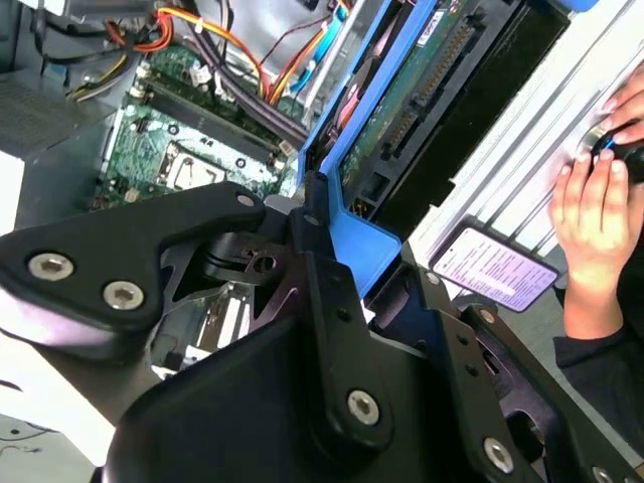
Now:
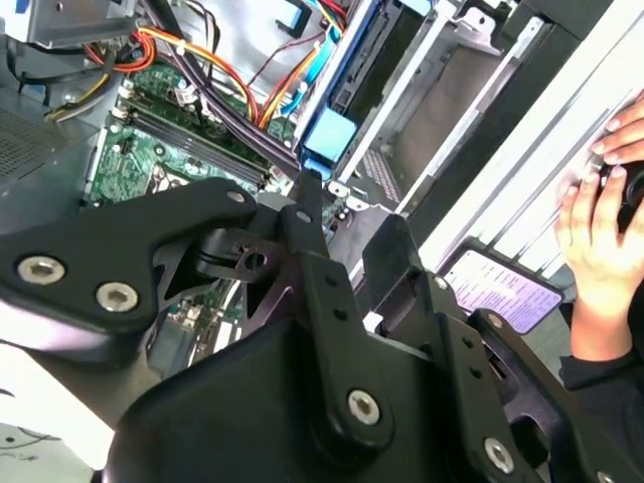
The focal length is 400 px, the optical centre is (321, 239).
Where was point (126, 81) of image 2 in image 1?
[143, 62]
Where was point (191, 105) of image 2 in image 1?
[205, 85]
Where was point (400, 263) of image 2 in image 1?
moved
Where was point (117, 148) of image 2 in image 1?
[133, 127]
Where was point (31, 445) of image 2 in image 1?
[35, 437]
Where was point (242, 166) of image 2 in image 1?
[252, 145]
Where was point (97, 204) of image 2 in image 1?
[113, 182]
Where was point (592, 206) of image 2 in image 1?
[582, 186]
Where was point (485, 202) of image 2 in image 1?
[483, 181]
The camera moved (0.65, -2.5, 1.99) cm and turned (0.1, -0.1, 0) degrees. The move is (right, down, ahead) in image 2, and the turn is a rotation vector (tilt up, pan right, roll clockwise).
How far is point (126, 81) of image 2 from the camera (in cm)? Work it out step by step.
Same point in image 1: (143, 62)
Lens distortion: small
Corrected for the turn = (143, 62) rotated by (-0.1, 0.1, 0) degrees = (144, 63)
Disparity in x = 144 − 126 = 18 px
Pixels from centre = 144 − 321 = -177 px
Depth = (focal length × move right − pixels from centre × move ahead) / disparity = (400 × 0.65 − (-177) × 1.99) / 18 = (260 − (-352.23)) / 18 = 612.23 / 18 = 34.0 cm
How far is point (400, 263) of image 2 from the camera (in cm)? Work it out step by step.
Same point in image 1: it moved, so can't triangulate
Depth by eye ≈ 13.5 cm
